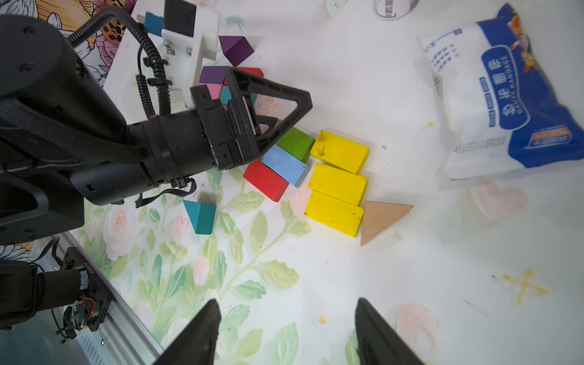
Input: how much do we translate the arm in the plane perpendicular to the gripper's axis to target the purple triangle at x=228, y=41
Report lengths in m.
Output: Left by 0.096 m, then up by 0.141 m.
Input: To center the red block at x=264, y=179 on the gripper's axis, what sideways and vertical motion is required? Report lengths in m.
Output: Left by 0.031 m, then down by 0.021 m.
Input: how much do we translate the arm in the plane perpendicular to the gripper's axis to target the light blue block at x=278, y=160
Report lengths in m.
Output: Left by 0.012 m, then up by 0.002 m.
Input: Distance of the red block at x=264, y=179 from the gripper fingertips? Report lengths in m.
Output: 0.189 m.
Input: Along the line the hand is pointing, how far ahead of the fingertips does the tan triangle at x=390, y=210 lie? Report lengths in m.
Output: 0.101 m.
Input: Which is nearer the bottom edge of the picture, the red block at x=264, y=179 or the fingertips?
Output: The fingertips.
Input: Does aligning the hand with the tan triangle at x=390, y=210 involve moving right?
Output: Yes.
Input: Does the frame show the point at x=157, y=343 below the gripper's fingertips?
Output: Yes.
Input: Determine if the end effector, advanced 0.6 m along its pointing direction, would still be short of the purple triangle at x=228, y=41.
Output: No.
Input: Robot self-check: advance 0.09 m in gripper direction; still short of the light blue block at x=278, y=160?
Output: Yes.
